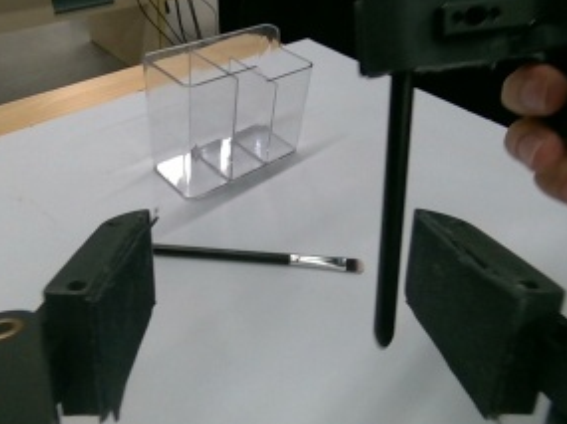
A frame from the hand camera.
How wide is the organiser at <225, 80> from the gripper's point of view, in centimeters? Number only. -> 13.3
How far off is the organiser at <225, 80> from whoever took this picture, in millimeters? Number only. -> 299
